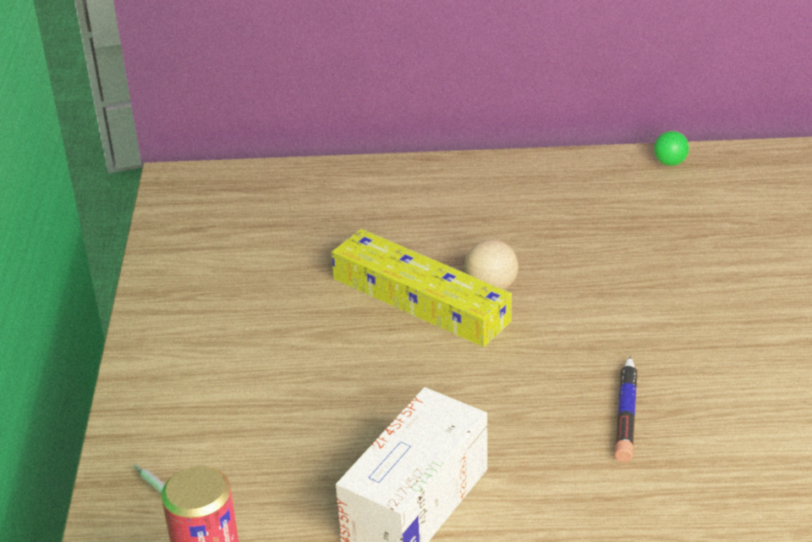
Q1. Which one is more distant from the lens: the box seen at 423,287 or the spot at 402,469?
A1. box seen at 423,287

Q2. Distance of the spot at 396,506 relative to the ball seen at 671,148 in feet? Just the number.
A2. 2

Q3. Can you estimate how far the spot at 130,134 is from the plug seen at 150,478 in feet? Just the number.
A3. 6

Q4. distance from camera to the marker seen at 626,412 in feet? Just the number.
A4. 4

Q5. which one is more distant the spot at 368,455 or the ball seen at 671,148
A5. ball seen at 671,148

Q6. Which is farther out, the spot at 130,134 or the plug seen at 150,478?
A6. spot at 130,134

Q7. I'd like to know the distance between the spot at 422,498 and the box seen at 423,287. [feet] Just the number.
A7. 1

